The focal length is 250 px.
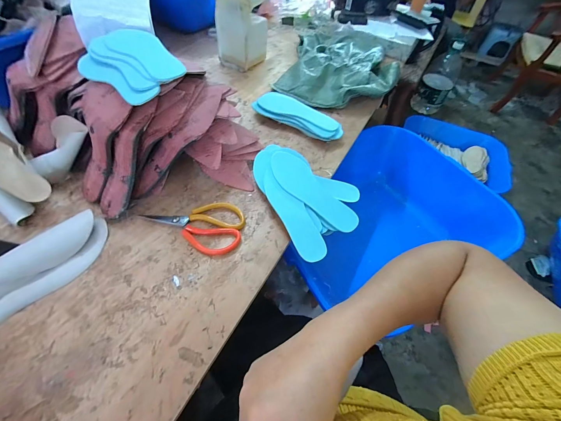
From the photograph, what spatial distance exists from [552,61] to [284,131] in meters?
2.230

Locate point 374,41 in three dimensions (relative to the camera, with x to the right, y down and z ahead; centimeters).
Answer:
(34.4, -61.9, 93.0)

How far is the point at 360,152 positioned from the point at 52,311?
2.855ft

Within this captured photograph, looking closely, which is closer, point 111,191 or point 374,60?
point 111,191

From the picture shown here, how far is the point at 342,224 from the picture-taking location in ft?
1.530

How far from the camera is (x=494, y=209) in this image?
27.29 inches

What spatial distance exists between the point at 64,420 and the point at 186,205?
1.097 ft

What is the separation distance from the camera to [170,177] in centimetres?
54.7

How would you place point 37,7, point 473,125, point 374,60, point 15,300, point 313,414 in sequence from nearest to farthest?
1. point 313,414
2. point 15,300
3. point 37,7
4. point 374,60
5. point 473,125

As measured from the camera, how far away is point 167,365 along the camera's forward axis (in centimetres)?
34.4

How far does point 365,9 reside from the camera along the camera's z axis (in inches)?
39.50

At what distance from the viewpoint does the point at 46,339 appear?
13.82 inches

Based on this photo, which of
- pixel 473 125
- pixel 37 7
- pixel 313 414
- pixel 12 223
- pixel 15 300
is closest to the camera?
pixel 313 414

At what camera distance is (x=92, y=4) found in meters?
0.463

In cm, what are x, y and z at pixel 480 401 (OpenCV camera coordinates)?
(14.9, 14.2, 18.9)

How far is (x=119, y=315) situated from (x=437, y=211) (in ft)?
2.834

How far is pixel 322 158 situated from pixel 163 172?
0.347 metres

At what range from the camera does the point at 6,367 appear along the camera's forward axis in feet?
1.081

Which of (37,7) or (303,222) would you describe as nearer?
(303,222)

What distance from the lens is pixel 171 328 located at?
370mm

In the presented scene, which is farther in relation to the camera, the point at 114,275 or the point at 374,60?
the point at 374,60

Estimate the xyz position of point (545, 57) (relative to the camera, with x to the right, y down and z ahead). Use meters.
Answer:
(1.791, -1.031, 1.714)

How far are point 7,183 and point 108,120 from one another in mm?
246
